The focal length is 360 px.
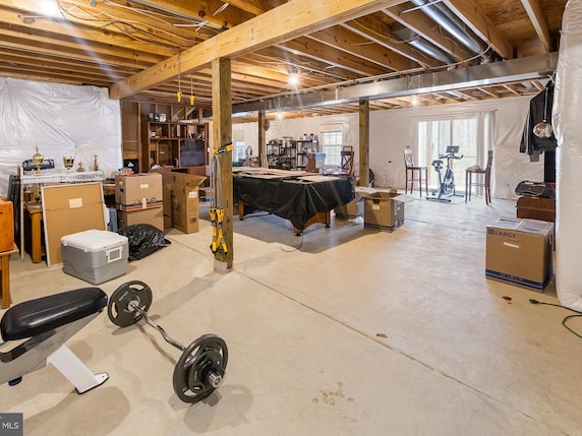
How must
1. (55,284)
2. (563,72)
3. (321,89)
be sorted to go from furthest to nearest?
(321,89)
(55,284)
(563,72)

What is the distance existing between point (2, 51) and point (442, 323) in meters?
5.33

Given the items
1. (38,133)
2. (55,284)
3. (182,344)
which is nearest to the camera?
(182,344)

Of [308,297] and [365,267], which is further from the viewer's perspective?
[365,267]

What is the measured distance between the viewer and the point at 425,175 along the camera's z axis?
10.2 meters

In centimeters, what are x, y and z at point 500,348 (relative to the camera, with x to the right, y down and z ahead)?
(133, 83, 233)

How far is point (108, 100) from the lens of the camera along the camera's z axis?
593 centimetres

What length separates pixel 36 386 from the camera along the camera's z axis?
1.89 metres

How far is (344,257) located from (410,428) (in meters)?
2.61

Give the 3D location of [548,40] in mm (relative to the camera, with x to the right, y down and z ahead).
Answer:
(2877, -1990, 4115)

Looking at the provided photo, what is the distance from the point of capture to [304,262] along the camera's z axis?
403cm

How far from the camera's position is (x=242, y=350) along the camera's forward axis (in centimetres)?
227

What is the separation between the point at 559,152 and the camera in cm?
291

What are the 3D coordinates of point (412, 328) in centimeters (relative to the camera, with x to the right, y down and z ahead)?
(86, 79, 258)

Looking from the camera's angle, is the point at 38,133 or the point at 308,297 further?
the point at 38,133

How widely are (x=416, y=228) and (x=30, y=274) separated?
5.10m

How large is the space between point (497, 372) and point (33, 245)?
14.5 feet

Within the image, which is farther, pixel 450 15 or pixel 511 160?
pixel 511 160

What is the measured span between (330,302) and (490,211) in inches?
213

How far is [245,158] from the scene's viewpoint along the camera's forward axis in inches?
513

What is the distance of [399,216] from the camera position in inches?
227

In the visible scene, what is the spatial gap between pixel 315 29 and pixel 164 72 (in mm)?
2478

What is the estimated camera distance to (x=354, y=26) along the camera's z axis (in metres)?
3.56
